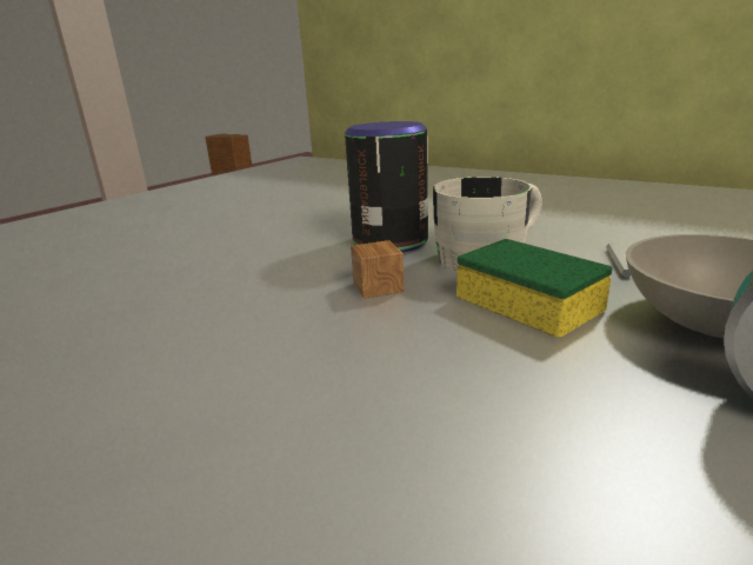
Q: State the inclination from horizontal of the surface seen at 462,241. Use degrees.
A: 85 deg
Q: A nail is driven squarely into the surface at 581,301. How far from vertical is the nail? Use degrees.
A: 89 deg
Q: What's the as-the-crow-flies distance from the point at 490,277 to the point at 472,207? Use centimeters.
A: 6.9 cm
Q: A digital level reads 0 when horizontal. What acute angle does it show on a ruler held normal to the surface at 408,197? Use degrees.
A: 0 deg
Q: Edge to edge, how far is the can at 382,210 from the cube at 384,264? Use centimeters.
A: 5.2 cm
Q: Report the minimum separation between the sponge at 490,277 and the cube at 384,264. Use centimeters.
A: 4.0 cm
